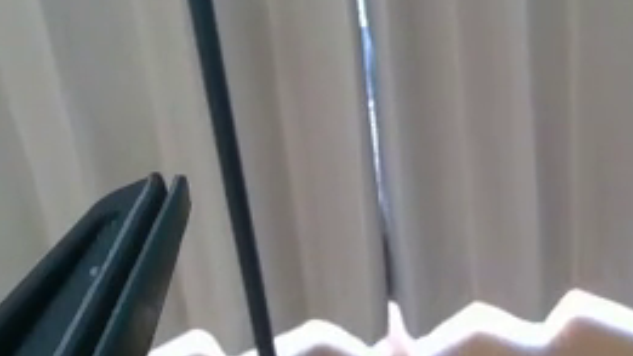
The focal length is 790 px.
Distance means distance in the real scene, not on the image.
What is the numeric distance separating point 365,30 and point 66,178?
1.560ft

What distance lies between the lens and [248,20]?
1057 millimetres

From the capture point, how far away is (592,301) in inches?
47.45

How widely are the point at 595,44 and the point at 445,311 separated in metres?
0.461

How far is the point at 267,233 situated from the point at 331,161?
6.11 inches

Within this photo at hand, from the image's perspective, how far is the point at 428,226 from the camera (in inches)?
45.21

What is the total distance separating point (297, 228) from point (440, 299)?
0.244 m

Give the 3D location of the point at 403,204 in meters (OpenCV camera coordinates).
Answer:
(0.123, 0.037, 1.122)

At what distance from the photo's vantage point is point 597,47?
1026 millimetres

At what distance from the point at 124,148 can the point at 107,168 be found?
3.7cm

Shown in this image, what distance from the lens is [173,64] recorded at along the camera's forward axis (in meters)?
1.059

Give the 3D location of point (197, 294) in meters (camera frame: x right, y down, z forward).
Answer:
(-0.182, 0.180, 1.250)

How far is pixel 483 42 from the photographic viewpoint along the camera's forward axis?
1.029m

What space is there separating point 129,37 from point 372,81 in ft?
1.042

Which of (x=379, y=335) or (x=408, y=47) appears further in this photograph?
(x=379, y=335)

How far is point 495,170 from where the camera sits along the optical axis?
1.106 meters

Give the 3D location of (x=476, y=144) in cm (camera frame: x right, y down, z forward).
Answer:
(22.2, -4.8, 110.0)

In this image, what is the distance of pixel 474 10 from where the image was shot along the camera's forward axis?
101.7cm

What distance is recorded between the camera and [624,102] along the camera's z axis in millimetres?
1038
